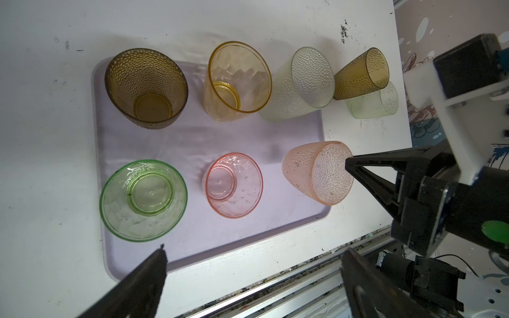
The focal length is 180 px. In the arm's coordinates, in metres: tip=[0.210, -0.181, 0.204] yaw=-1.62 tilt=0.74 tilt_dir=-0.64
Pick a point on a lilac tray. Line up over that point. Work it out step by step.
Lilac tray: pixel (195, 140)
Going straight down, the gripper lands at: (191, 208)
Offset right in the image ≈ 0.000 m
Offset up in the image ≈ 0.094 m
Image right, in the arm's axes = (cos(yaw), sin(yaw)) = (cos(-1.62), sin(-1.62)) = (-0.049, -0.999)
Image up, in the arm's axes = (-sin(yaw), cos(yaw)) = (0.999, -0.049)
Move = offset right · image right + offset up · image up = 0.000 · (-0.049, -0.999) + 0.094 · (0.999, -0.049) = (0.094, -0.005) m
Goal = tip + move = (0.210, -0.181) + (0.094, -0.005) = (0.304, -0.186) m
Distance to move = √(0.094² + (-0.005)²) = 0.094 m
Lined up before the move (within 0.02 m)? 0.094 ≥ 0.02, so no
